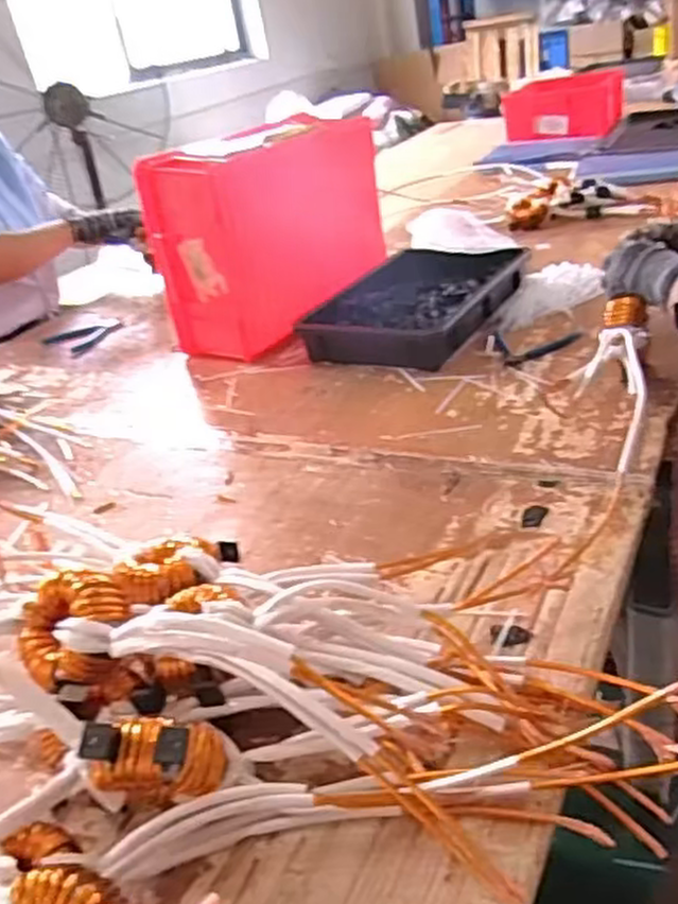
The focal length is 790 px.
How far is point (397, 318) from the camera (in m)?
1.200
